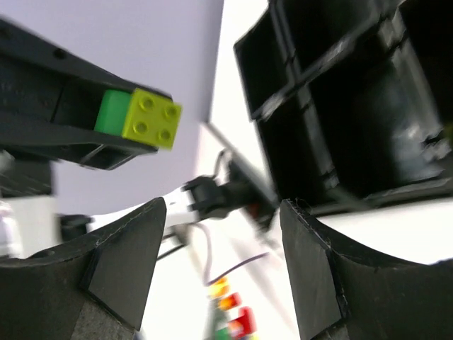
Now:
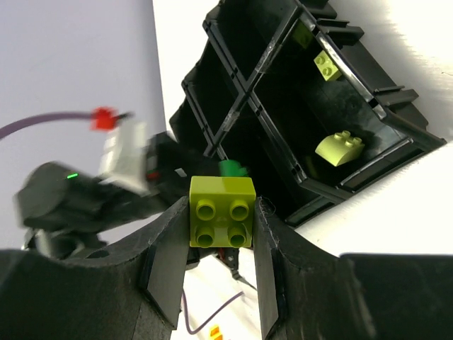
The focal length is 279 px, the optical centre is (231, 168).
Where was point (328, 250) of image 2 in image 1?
[407, 244]
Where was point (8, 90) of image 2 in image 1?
out of view
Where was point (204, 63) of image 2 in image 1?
out of view
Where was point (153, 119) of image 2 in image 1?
[204, 43]
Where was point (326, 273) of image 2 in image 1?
on the gripper
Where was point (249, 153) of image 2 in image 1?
[337, 105]
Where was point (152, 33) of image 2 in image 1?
out of view
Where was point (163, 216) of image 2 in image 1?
on the gripper
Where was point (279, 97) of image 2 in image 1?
[427, 32]
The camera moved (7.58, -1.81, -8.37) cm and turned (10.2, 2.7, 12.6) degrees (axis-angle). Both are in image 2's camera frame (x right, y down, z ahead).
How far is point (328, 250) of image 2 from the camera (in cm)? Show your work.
Match in image 1: (407, 244)
Lens distortion: small
With the camera's turn undone = (407, 244) rotated by (-10.2, -2.7, -12.6) degrees = (416, 256)
Disparity in x = 416 - 328 = 88 px
Pixels from centre = 416 - 231 = 185 px
Depth = (focal length * move right - pixels from centre * move ahead) / disparity = (279 * 7.58 - 185 * (-8.37)) / 88 = (2114.82 - (-1548.45)) / 88 = 3663.27 / 88 = 41.6 cm
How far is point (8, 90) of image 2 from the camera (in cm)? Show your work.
Match in image 1: out of view, so can't triangulate
Estimated depth ≈ 61.4 cm
